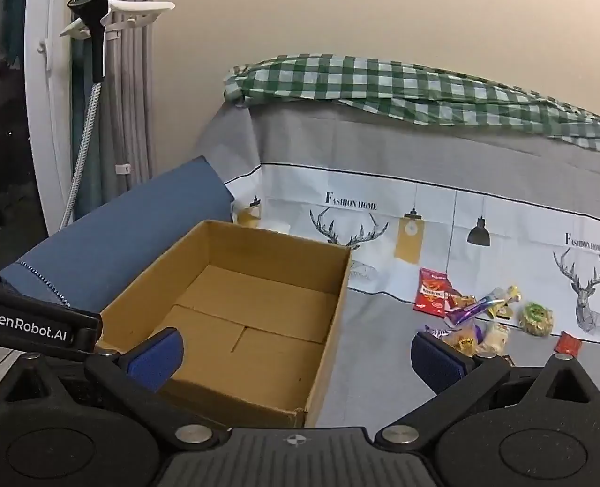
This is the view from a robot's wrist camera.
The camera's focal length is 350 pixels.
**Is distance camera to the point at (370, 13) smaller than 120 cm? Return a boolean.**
True

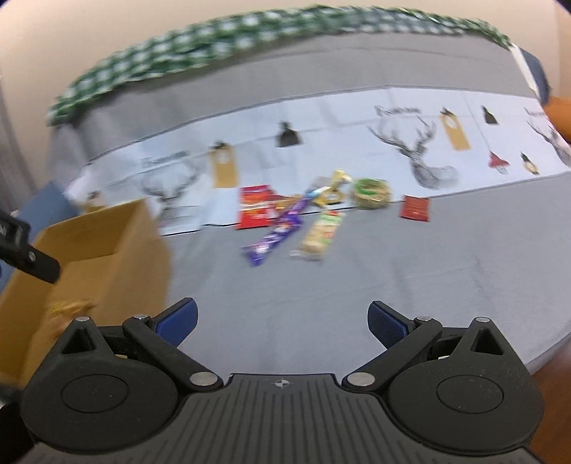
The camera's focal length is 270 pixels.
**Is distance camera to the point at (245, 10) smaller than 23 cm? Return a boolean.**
False

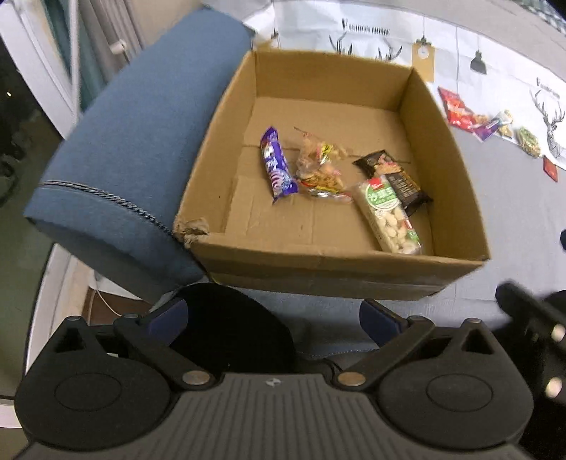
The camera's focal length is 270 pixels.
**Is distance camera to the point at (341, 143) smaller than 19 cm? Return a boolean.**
False

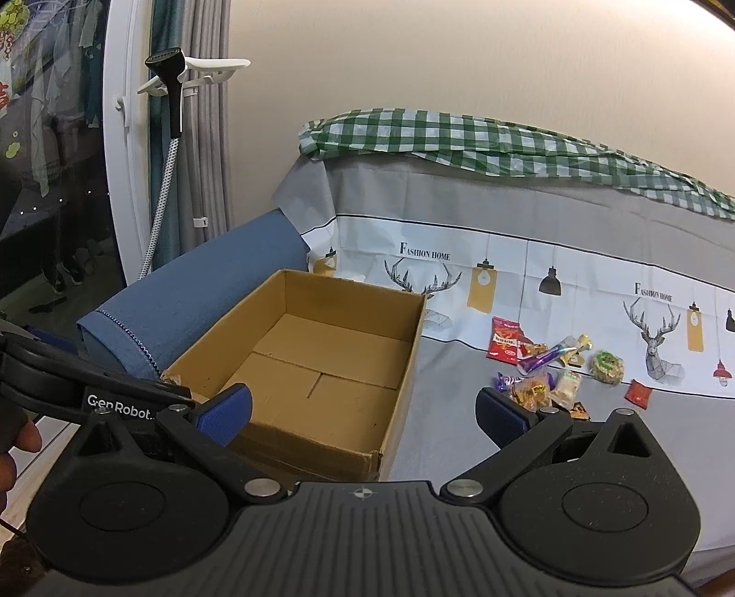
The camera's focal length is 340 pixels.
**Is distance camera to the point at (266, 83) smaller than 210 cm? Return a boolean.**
True

